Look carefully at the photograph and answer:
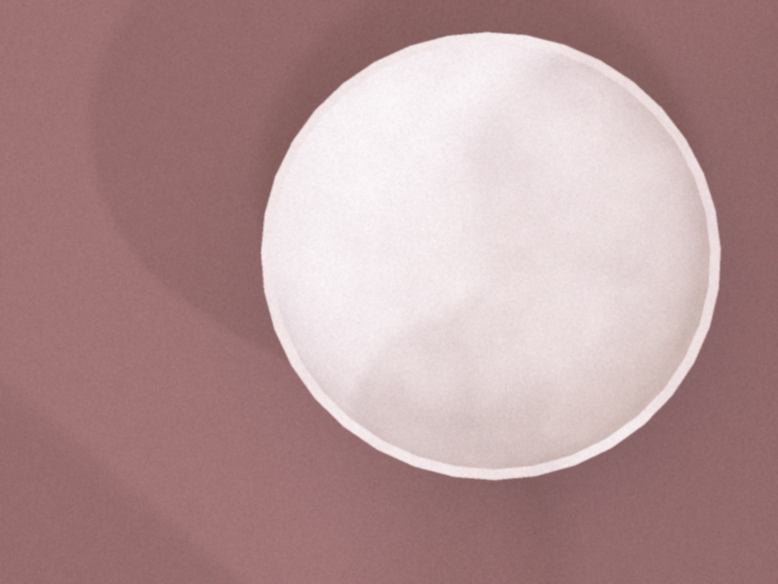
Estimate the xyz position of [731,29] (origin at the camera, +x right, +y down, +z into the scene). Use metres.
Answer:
(0.111, -0.085, 0.716)

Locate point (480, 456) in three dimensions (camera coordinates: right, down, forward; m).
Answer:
(0.028, 0.049, 0.665)

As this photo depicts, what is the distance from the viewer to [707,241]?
667 mm

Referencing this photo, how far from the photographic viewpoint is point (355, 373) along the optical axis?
0.679 m

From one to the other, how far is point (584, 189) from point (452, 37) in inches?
2.57

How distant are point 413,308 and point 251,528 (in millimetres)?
85

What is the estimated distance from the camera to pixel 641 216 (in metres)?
0.691

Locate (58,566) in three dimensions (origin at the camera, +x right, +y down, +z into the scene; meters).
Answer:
(-0.101, 0.084, 0.679)

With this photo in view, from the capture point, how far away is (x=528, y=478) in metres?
0.685

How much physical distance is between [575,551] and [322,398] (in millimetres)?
94

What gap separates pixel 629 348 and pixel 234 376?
12.3cm

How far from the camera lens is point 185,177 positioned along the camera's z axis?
2.316ft

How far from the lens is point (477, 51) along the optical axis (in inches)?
26.90

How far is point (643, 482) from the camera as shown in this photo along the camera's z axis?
0.685m

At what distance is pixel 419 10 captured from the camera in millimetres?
718

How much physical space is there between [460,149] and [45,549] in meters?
0.180

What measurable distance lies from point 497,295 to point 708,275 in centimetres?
6.9

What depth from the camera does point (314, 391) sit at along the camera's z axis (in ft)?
2.151
